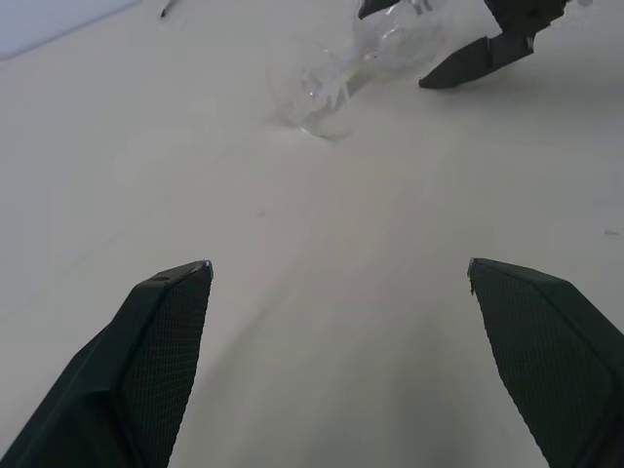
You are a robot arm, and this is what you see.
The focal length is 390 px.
What depth would a depth sensor at the camera report for the point at (115, 344)? Use a full sentence.

Along the camera's viewing axis, the point at (115, 344) is 6.2 cm out.

Depth reading at the point at (239, 136)? Use a full sentence.

Seen from the camera, the point at (239, 136) lies at a depth of 27.8 cm.

closer one? the point at (179, 386) / the point at (108, 257)
Use a full sentence.

Of the point at (179, 386) and the point at (108, 257), the shallower in depth is the point at (179, 386).

How much farther away does the point at (51, 24) sit than the point at (618, 226)? Use a full sentence.

How much farther the point at (51, 24) is than the point at (618, 226) from the camera: 29.6 cm.

how far away is the point at (133, 323) from the camera in this shot
Use a full sentence.

The point at (133, 323) appears at a camera distance of 6.6 cm.

For the log: distance between the point at (239, 136) and the point at (115, 344)? Use a full sentence.

distance from the point at (239, 136) to the point at (115, 344) is roughly 23.5 cm

Find the distance between the point at (108, 257) and the point at (179, 386). Use a full sentence.

Measured point to point, the point at (108, 257) and the point at (179, 386) are 16.6 cm apart.

